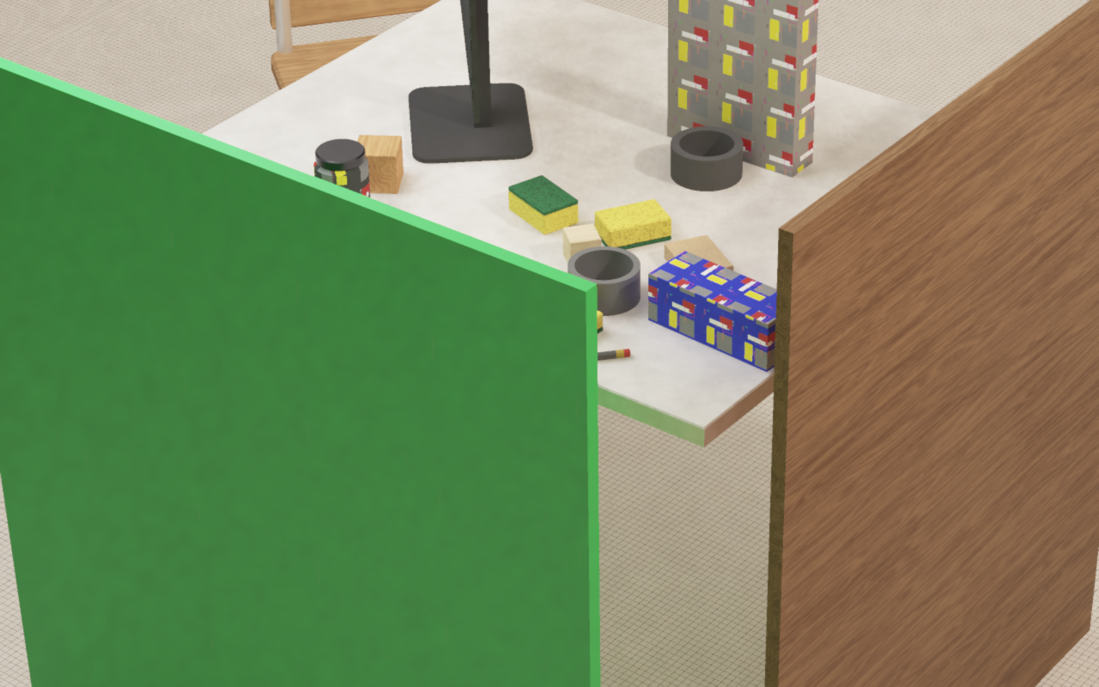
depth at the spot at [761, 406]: 16.1 ft.
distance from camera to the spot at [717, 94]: 13.0 ft.
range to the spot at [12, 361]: 12.6 ft.
